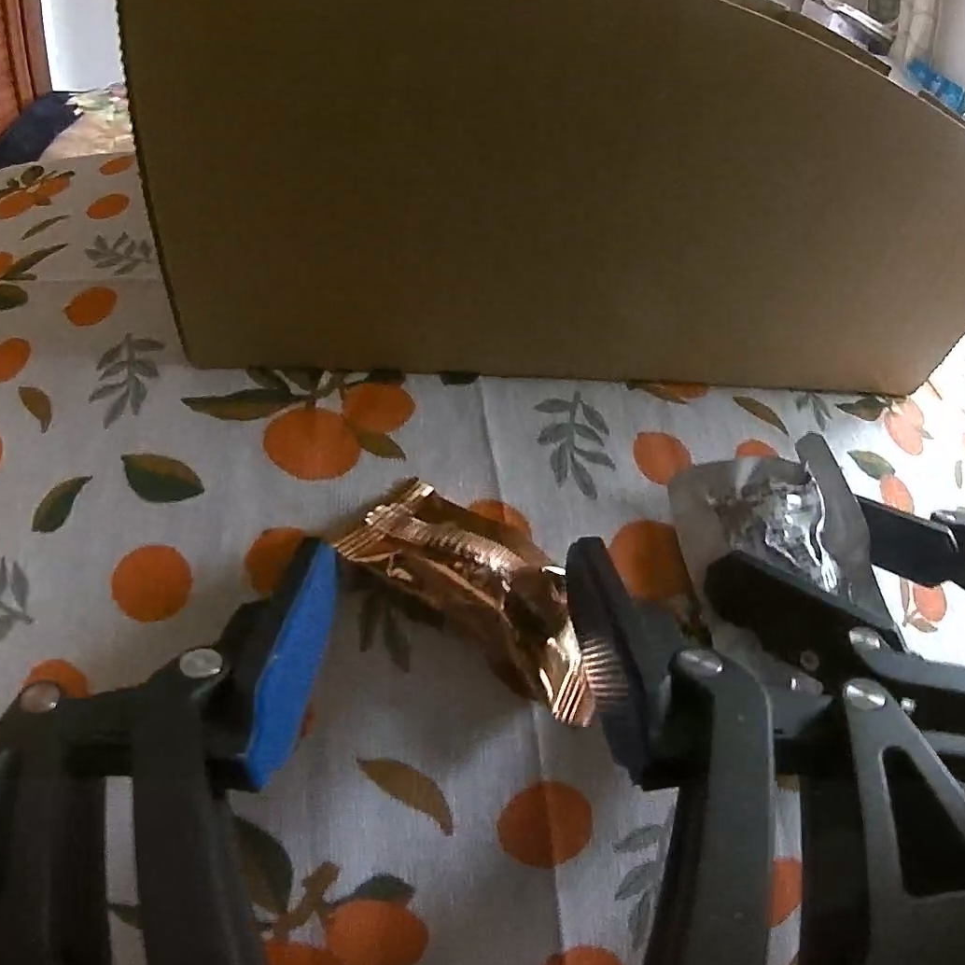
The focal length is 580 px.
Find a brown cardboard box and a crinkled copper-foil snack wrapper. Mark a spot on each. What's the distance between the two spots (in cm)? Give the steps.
Brown cardboard box: pixel (419, 150), depth ≈ 11.3 cm
Crinkled copper-foil snack wrapper: pixel (471, 567), depth ≈ 11.8 cm
Difference in the image plane ≈ 8.9 cm
Depth difference = 11.8 - 11.3 = 0.5 cm
Straight-line distance = sqrt(difference in the image plane^2 + depth difference^2) = sqrt(8.9^2 + 0.5^2) = 8.9 cm
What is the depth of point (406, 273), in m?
0.141
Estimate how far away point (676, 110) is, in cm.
10.6
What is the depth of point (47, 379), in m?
0.151
